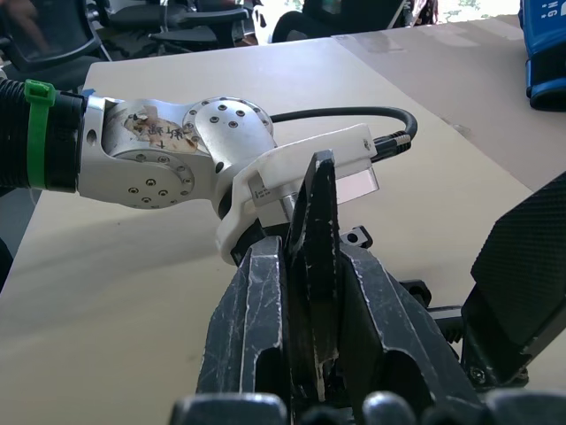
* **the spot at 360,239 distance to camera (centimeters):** 16.8
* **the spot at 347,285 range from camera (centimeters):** 7.6
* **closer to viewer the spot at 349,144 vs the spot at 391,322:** spot at 391,322
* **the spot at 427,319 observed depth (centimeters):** 6.6
